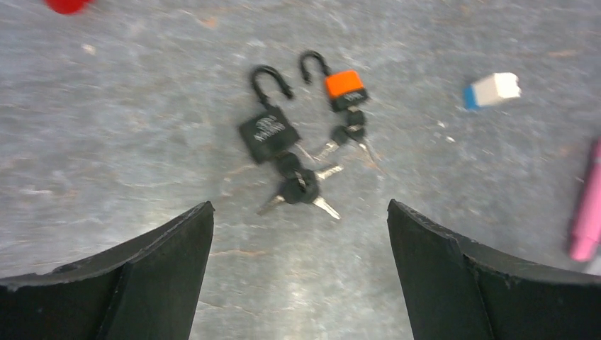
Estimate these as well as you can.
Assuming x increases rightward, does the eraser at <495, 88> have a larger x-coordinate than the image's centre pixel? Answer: yes
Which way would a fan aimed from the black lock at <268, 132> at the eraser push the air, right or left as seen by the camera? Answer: right
